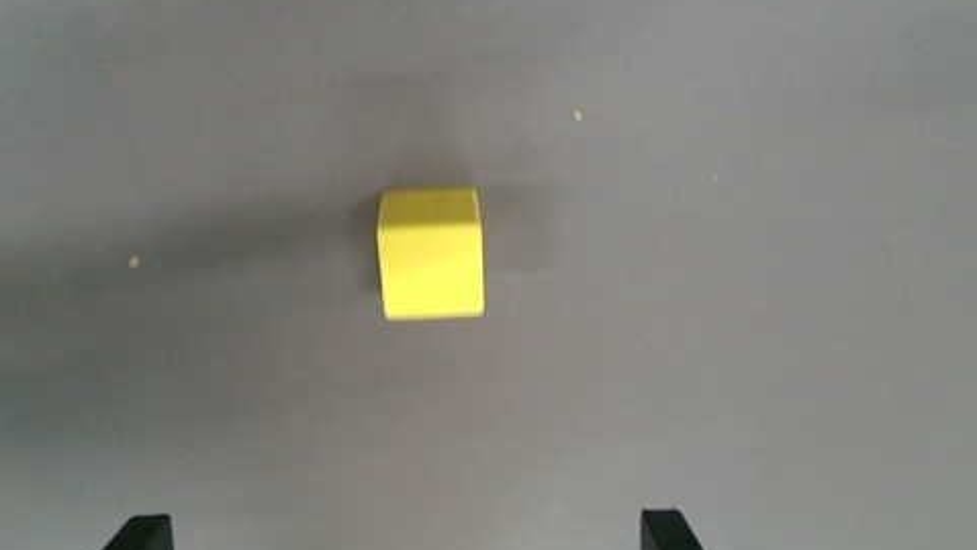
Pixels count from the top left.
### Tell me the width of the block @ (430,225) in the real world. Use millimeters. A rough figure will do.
Close to 49 millimeters.

